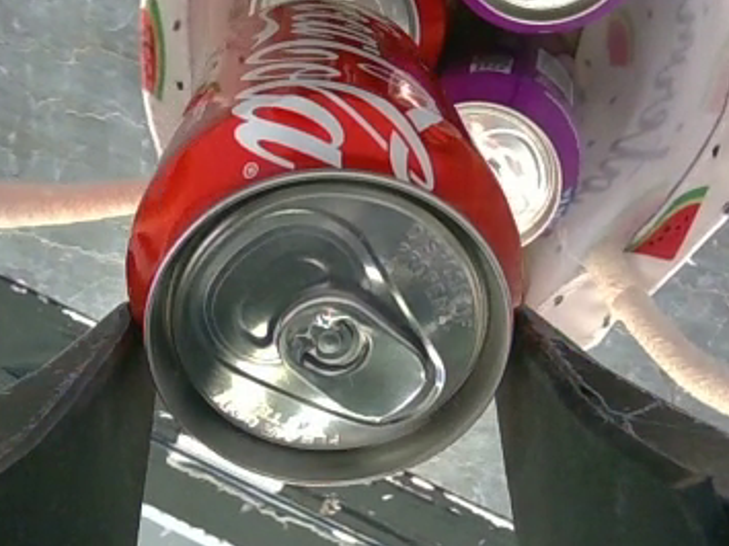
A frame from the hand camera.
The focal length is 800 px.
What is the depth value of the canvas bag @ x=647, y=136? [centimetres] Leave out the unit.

27.7

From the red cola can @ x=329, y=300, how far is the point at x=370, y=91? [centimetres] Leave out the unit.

3.6

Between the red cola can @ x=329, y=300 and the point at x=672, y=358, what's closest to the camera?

red cola can @ x=329, y=300

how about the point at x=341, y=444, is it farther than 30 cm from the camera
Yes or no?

No.

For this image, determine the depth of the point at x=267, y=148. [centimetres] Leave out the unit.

11.9

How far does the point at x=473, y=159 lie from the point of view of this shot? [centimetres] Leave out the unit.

13.0

